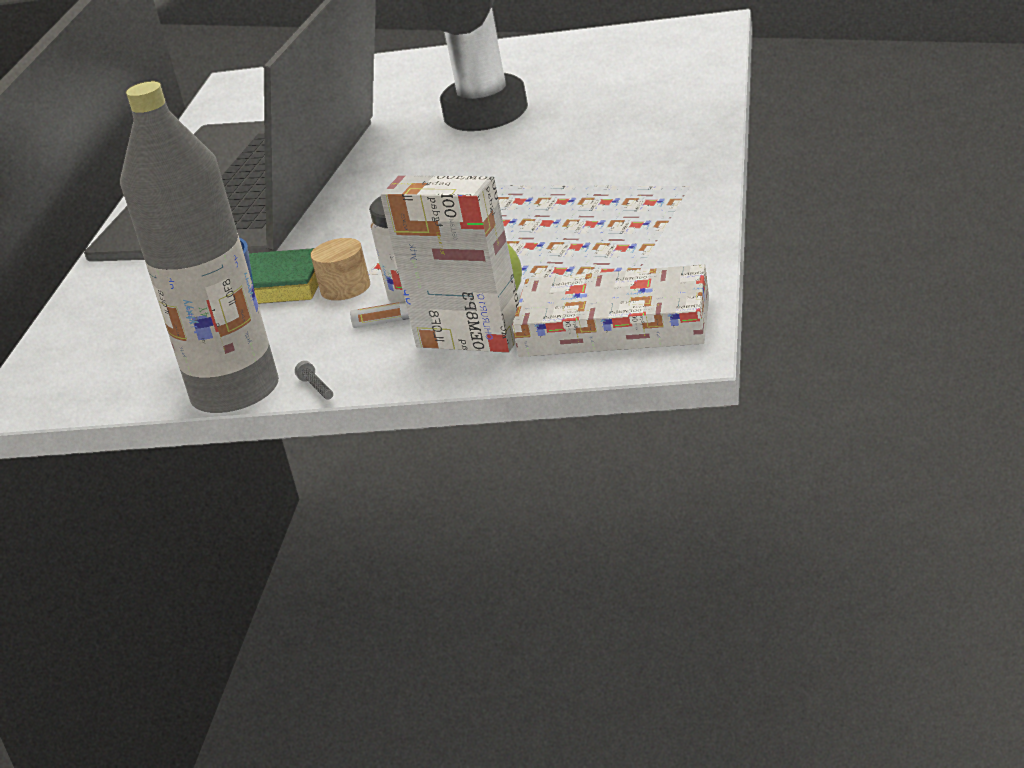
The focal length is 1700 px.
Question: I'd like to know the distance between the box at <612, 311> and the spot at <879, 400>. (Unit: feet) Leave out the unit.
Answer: 4.3

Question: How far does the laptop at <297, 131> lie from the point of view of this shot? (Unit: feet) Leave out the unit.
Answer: 6.2

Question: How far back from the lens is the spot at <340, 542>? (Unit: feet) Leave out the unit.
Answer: 8.9

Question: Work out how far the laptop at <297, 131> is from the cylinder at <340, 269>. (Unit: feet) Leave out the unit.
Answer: 0.7

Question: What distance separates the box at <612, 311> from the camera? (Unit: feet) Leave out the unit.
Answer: 5.2

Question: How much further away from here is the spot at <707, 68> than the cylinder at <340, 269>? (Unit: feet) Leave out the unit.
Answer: 1.2

